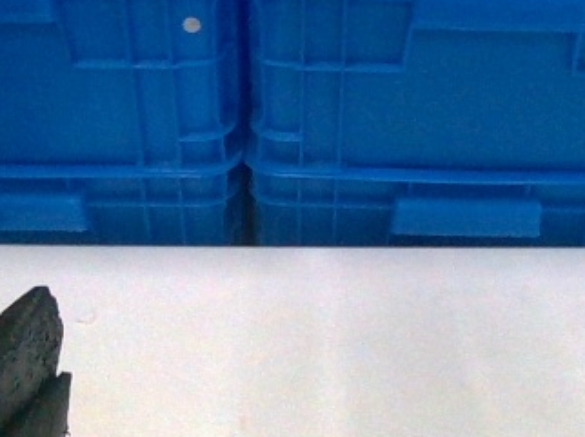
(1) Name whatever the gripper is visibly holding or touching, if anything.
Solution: Nothing that can be seen.
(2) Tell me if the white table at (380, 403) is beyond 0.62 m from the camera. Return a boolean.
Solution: false
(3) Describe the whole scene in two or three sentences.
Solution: A plain white surface fills the lower part of the view, with blue plastic crates standing behind it. A dark, rough-looking gripper finger pokes in at the lower left. Nothing else is resting on the visible part of the surface.
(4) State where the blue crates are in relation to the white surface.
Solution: Behind the white surface.
